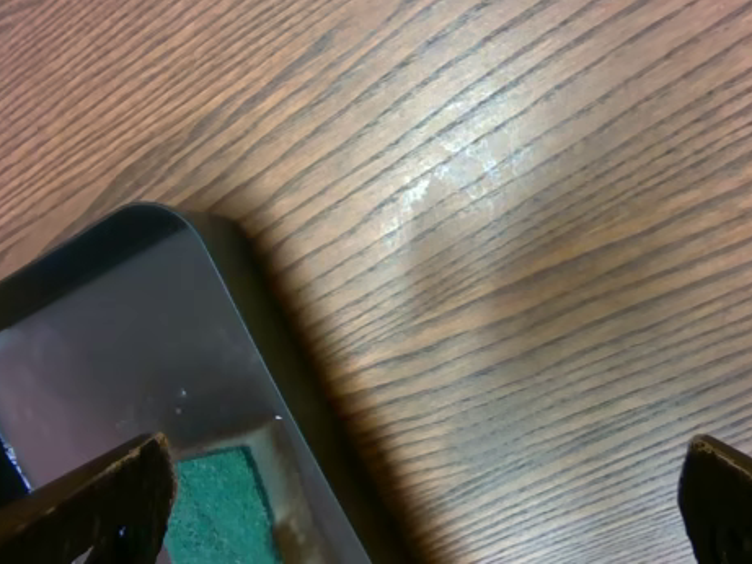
Query: How would you describe where the green sponge @ (221,524) is, relative to the fingers, on all three gripper axes? Reply in plain English.
Result: The fingertips need to go 8.7 centimeters to the left, 12.1 centimeters down and 8.6 centimeters forward.
